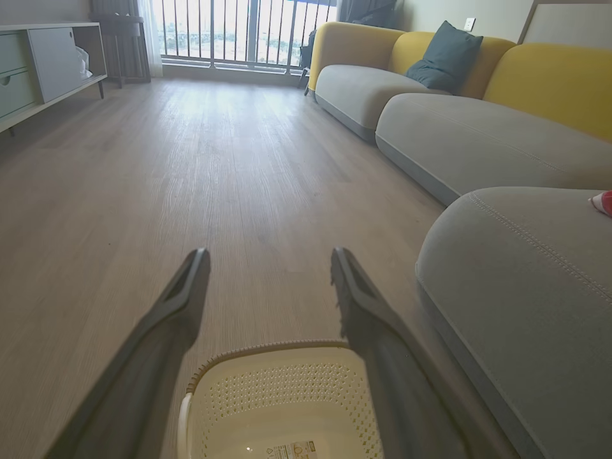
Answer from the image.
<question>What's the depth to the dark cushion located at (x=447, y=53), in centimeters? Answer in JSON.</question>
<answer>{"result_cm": 187.8}</answer>
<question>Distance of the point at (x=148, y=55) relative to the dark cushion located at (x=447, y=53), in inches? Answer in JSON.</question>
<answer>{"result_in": 103.0}</answer>
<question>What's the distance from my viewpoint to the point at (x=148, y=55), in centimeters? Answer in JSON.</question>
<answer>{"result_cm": 283.6}</answer>
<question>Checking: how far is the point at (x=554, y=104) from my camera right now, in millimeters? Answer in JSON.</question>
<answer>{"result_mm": 1416}</answer>
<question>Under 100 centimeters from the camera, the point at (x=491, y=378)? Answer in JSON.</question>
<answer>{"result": true}</answer>
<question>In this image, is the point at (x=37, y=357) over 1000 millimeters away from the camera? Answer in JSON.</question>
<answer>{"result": false}</answer>
